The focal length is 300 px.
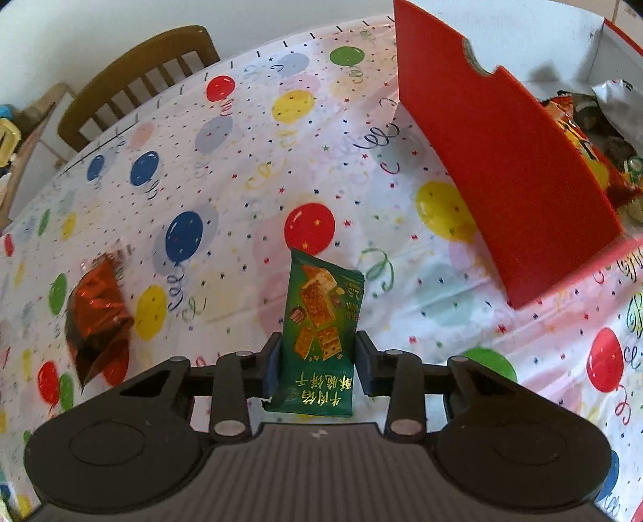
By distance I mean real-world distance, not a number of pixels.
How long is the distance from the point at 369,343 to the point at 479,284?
9.4 centimetres

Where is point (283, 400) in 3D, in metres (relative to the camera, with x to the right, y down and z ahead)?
(-0.015, 0.055, 0.116)

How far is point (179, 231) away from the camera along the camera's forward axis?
0.763 ft

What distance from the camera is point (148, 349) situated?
20.0cm

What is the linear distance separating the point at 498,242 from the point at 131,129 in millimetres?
434

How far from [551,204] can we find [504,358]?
0.306ft

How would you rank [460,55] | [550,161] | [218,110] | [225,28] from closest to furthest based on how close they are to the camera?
[550,161]
[460,55]
[218,110]
[225,28]

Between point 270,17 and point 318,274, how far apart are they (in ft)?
3.341

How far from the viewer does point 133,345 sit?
20.5cm

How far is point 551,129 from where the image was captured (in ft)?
0.261

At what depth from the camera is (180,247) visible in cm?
22.6

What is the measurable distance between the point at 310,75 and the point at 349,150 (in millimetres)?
127

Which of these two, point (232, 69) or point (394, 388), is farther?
point (232, 69)

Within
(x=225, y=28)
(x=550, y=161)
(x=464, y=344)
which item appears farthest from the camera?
(x=225, y=28)

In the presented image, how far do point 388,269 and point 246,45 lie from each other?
3.289 feet

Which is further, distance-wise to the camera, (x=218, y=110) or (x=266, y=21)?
(x=266, y=21)

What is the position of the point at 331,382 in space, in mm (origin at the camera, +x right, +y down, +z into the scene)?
(5, 49, 124)

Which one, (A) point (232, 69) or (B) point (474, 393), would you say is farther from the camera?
(A) point (232, 69)

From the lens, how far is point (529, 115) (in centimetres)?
8.9

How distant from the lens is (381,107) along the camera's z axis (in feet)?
0.765

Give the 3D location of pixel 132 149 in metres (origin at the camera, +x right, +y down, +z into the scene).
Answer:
(-0.234, -0.150, 0.303)

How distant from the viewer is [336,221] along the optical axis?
0.202 meters

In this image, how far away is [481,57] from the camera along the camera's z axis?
189 millimetres
